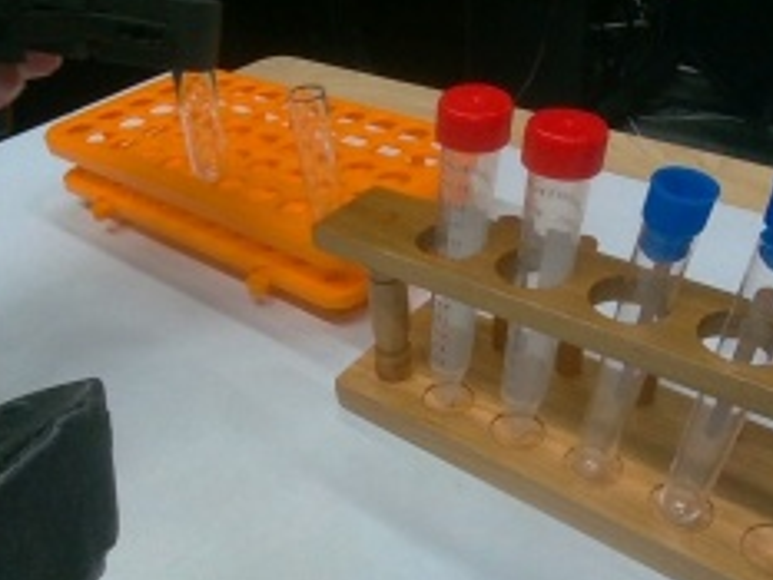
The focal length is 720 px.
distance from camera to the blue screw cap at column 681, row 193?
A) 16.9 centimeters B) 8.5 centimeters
A)
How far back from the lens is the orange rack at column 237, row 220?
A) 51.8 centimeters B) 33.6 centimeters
B)
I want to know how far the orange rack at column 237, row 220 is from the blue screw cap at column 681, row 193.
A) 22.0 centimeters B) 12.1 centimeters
A)
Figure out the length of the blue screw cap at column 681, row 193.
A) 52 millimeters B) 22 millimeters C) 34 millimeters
B)
